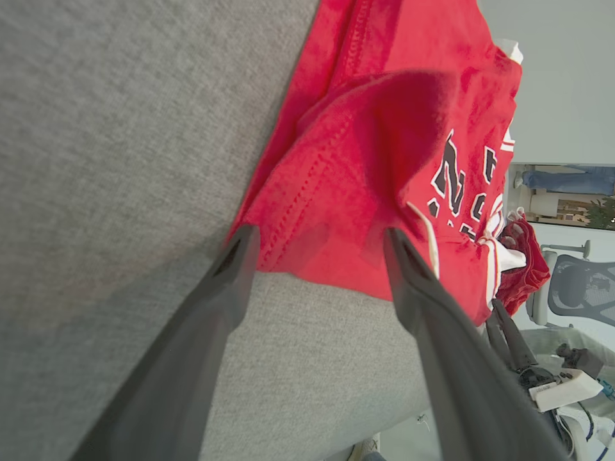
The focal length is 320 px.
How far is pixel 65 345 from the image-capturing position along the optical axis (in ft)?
0.244

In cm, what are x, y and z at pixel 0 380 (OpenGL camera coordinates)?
(-6.8, -3.3, -6.7)

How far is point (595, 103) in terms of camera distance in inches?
29.31

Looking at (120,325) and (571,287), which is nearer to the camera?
(120,325)

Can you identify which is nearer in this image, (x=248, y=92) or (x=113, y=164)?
(x=113, y=164)

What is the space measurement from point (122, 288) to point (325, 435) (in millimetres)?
187

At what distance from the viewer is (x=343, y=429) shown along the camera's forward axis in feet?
0.752

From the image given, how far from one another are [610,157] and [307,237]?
1.223 metres

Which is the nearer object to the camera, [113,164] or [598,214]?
[113,164]

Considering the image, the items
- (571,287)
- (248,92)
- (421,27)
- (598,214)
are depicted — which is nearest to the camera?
(248,92)

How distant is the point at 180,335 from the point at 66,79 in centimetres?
5.8

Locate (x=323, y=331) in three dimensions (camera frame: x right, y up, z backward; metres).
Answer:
(0.008, -0.051, -0.158)

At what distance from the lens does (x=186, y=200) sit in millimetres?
87

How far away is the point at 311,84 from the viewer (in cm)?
11.1

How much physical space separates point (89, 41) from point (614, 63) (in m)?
0.969

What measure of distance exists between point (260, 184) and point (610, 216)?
3.572m

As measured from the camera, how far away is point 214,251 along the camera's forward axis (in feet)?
0.322

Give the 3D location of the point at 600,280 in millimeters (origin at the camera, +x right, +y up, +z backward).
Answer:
(1650, -286, -1690)

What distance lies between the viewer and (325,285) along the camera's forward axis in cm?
14.7

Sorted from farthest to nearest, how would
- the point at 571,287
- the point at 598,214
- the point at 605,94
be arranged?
1. the point at 598,214
2. the point at 571,287
3. the point at 605,94

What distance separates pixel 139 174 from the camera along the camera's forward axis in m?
0.076

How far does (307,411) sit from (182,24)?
18.5 centimetres

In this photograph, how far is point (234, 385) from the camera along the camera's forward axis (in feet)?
0.404
